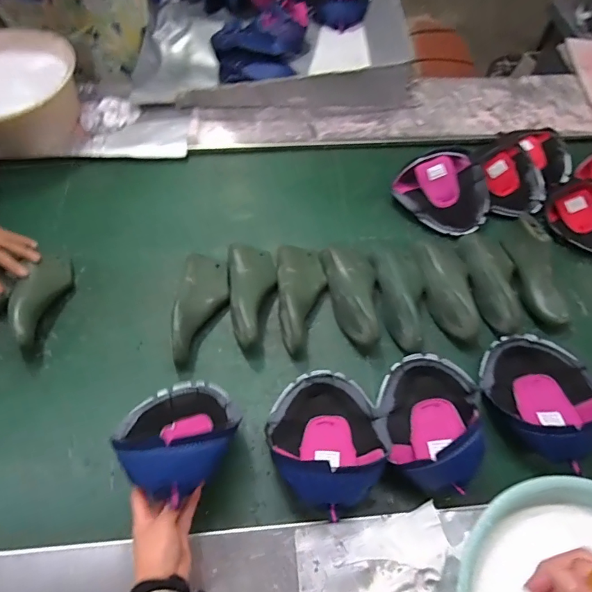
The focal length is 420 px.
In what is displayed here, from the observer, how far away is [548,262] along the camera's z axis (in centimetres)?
77.3

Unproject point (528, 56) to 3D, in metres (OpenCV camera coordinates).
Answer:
(0.908, -0.938, 1.648)

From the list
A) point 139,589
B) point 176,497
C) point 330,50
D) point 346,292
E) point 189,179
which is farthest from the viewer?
point 330,50

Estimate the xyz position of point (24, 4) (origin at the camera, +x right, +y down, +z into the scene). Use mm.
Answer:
(-581, -624, 903)

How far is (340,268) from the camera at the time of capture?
2.542 ft

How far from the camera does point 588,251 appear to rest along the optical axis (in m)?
0.858

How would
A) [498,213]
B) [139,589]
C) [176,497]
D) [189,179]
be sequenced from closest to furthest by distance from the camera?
[139,589]
[176,497]
[498,213]
[189,179]

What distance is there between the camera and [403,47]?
106.6 centimetres

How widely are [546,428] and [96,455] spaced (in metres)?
0.694

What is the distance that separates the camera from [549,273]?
775 mm

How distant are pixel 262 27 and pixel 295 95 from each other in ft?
0.717

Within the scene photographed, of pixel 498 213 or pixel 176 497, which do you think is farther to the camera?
pixel 498 213

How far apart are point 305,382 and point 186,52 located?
3.057ft

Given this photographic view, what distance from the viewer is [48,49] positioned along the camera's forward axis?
90.9cm

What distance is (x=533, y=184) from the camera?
903mm

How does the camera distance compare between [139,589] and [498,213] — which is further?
[498,213]

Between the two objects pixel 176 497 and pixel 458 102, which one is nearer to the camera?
pixel 176 497

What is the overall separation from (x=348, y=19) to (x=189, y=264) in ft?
2.788

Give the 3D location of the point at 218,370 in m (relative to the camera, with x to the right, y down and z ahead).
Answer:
(-0.133, 0.127, 0.724)

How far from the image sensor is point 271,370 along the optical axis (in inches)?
28.68

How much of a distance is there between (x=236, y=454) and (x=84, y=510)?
9.20 inches

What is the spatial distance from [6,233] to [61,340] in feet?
0.715

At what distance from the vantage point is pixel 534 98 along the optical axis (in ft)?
3.445
